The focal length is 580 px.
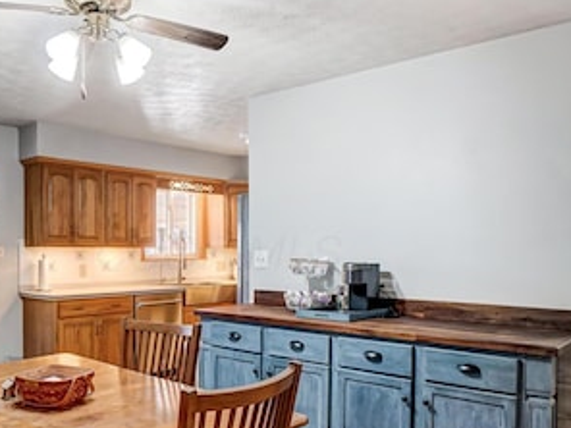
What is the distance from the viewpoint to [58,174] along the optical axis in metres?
5.11

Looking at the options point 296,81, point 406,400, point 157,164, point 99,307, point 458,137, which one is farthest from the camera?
point 157,164

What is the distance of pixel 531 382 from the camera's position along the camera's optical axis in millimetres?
2552

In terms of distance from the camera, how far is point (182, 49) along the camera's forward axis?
3.25m

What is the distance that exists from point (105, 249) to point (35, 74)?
2605mm

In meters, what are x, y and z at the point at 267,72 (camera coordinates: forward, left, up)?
(3.72, 0.13, 0.88)

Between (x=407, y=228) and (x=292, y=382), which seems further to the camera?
(x=407, y=228)

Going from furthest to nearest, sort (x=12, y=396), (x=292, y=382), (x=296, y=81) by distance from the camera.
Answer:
(x=296, y=81)
(x=12, y=396)
(x=292, y=382)

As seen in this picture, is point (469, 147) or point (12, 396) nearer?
point (12, 396)

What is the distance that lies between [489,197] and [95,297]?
133 inches

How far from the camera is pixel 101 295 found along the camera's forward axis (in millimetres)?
5071

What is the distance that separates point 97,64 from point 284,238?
1646 millimetres

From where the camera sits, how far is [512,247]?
3.13 m

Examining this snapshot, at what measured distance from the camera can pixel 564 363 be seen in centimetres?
295

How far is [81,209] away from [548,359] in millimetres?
4152

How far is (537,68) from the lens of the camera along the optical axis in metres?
3.13

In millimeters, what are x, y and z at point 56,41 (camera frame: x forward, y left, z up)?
(2192, 877, 658)

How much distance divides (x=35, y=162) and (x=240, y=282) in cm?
275

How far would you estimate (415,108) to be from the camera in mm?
3512

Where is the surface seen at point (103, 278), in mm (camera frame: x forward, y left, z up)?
(5841, 1894, -670)

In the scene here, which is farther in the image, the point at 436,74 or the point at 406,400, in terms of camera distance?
the point at 436,74

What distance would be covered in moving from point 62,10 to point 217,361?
87.6 inches

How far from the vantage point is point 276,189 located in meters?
4.11
